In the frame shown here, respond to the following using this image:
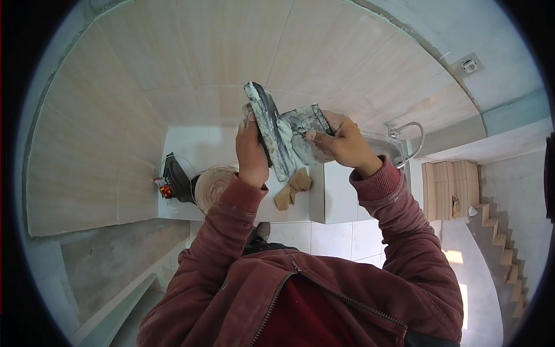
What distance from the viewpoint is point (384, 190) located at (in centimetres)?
25.1

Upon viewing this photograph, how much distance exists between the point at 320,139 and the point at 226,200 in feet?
0.558

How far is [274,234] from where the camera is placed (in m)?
1.620

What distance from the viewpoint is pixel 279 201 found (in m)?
0.921

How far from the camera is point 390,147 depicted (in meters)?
1.053

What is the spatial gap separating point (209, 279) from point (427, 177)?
250.1 centimetres

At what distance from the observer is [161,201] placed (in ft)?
2.500

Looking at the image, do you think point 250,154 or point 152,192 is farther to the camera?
point 152,192

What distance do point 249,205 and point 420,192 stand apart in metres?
1.242

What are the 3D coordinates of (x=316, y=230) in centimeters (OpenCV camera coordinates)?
(30.6, 53.3, 173.2)

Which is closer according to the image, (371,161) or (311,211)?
(371,161)

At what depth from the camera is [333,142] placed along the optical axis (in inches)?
9.47

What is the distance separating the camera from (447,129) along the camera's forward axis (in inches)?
29.15

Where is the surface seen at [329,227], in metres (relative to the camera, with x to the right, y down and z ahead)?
(0.451, 0.515, 1.760)

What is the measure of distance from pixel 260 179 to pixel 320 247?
1.682 m

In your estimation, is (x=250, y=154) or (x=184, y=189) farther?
(x=184, y=189)

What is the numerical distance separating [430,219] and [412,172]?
4.652 feet

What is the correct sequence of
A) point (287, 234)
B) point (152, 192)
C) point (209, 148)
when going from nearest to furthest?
point (152, 192) < point (209, 148) < point (287, 234)

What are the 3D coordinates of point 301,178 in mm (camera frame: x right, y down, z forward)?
(78, 7, 905)

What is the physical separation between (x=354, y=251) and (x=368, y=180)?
193.9cm

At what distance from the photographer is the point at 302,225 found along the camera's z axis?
1.657 metres

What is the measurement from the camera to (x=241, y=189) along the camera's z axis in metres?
0.265

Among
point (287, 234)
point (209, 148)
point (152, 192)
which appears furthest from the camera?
point (287, 234)
